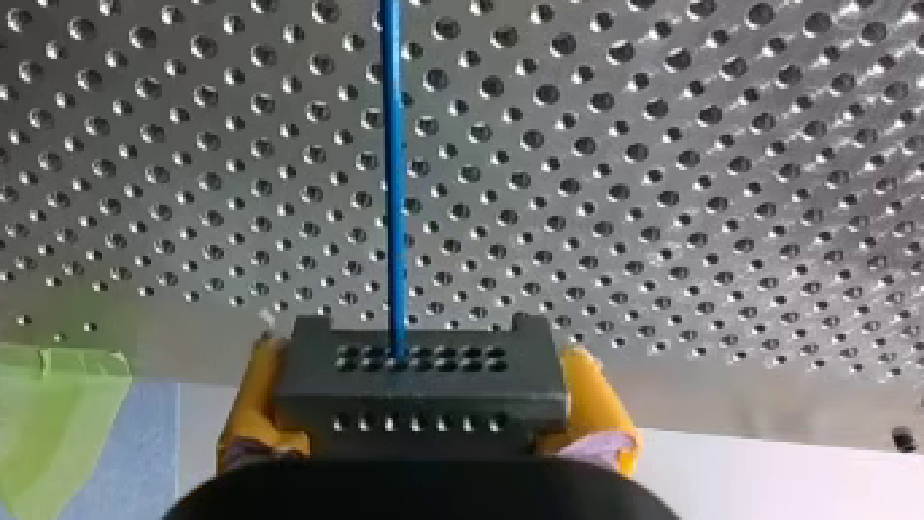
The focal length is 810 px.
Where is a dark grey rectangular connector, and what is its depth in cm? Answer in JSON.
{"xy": [459, 400], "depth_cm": 11.4}
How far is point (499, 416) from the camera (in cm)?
11.7
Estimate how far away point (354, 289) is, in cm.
36.7
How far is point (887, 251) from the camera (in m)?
0.34
